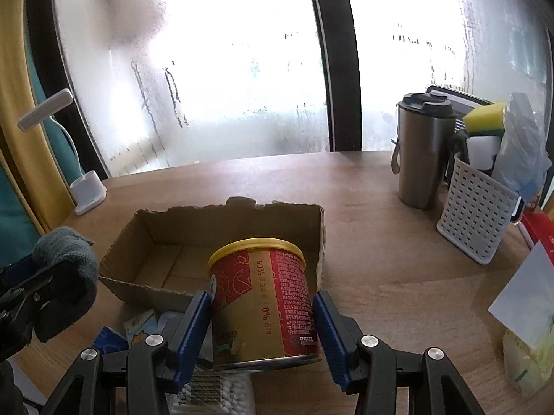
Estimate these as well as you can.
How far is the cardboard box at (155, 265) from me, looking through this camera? Somewhere near 31.8 centimetres.
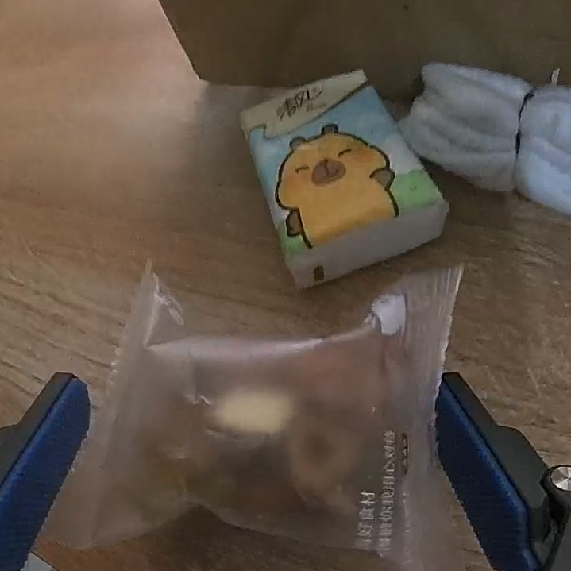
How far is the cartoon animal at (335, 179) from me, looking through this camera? Somewhere near 13.6 centimetres.
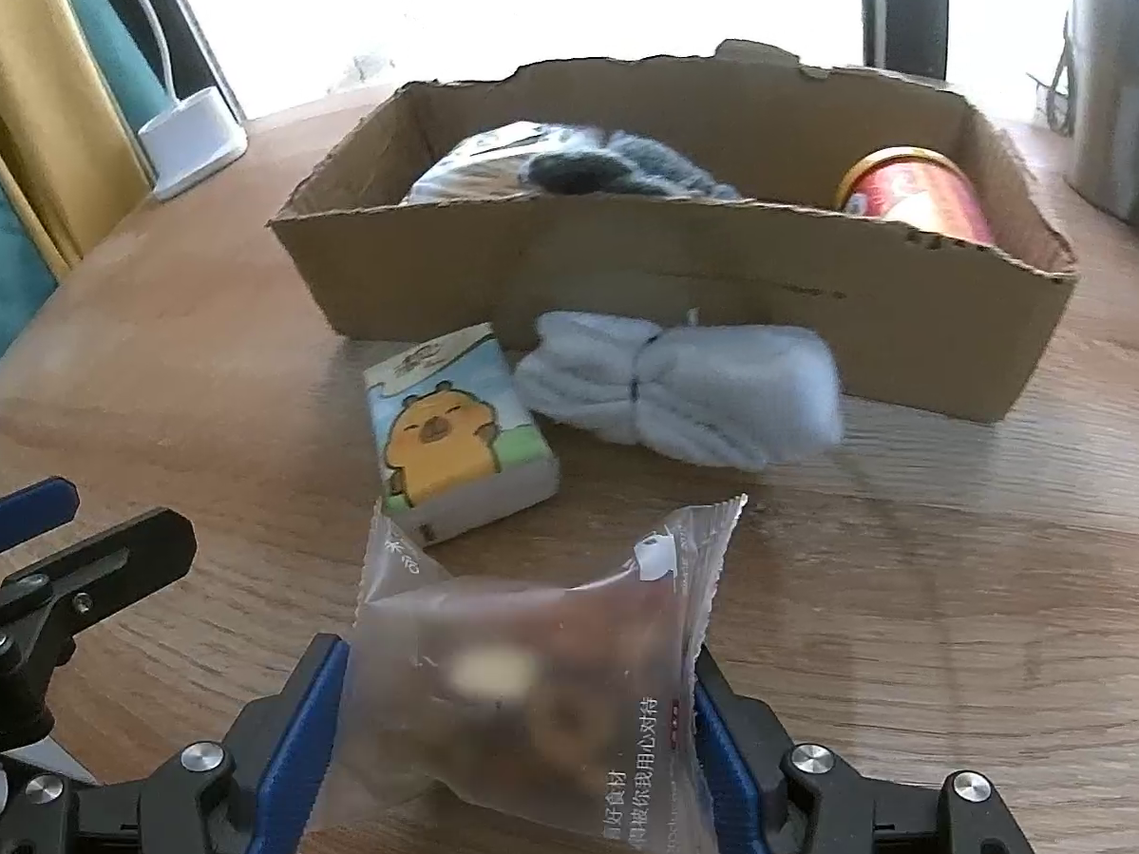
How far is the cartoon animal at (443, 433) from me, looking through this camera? Somewhere near 16.2 centimetres.
